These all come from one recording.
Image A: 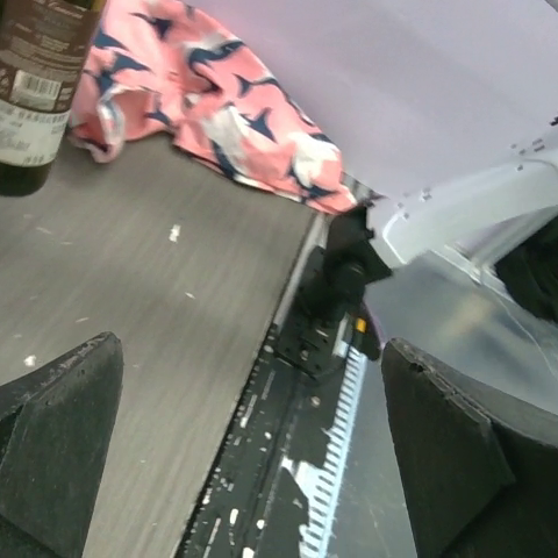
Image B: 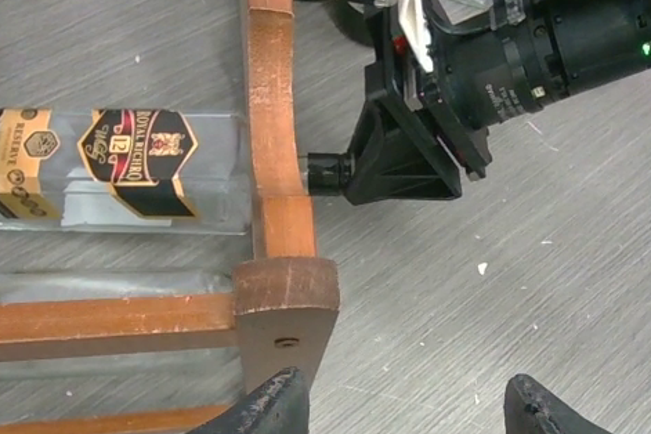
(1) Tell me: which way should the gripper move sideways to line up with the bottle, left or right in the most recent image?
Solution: Left.
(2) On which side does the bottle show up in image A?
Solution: Left.
